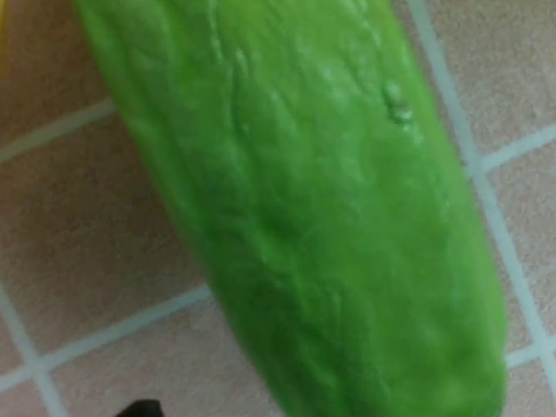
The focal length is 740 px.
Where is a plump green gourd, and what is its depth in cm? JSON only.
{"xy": [261, 70], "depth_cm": 11.1}
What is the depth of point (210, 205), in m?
0.118
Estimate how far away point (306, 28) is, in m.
0.111
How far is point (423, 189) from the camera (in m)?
0.119
